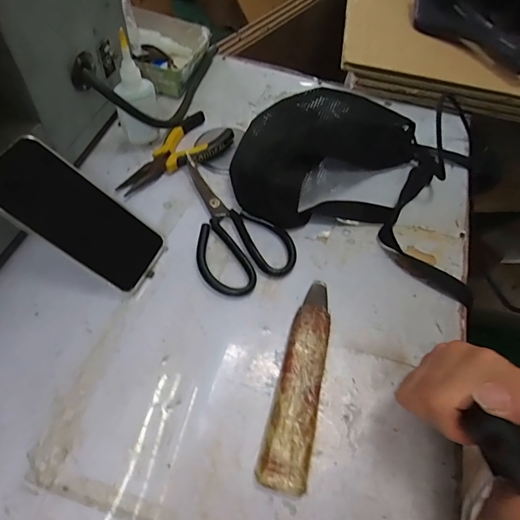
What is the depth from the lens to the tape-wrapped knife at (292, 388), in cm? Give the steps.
Edge pixels: (316, 281), (283, 492)
Actual size across the line of sight ≈ 19.5 cm
Size in pixels = √((316 - 283)² + (492 - 281)²) = 214 px
Focal length ≈ 400 px
Distance from the camera = focal length × actual size / size in pixels = 400 × 19.5 / 214 = 36.4 cm
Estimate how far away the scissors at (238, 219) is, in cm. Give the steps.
Edge pixels: (187, 166), (296, 252)
Actual size across the line of sight ≈ 15.8 cm
Size in pixels = √((296 - 187)² + (252 - 166)²) = 139 px
Distance from the camera = focal length × actual size / size in pixels = 400 × 15.8 / 139 = 45.5 cm
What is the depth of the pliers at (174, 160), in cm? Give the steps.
Edge pixels: (115, 190), (233, 131)
Actual size across the line of sight ≈ 16.2 cm
Size in pixels = √((233 - 115)² + (190 - 131)²) = 132 px
Distance from the camera = focal length × actual size / size in pixels = 400 × 16.2 / 132 = 49.1 cm
